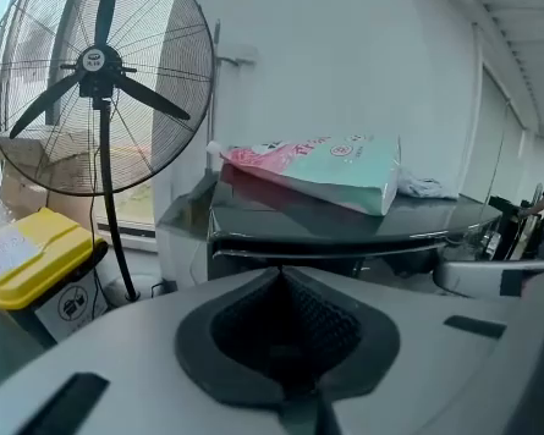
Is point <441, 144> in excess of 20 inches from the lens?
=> Yes
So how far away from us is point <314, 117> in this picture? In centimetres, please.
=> 76.8 centimetres
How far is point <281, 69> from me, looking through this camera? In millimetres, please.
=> 640 millimetres
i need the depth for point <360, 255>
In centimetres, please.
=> 13.2 centimetres
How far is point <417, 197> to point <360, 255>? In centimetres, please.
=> 22.0 centimetres
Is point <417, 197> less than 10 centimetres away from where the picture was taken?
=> No
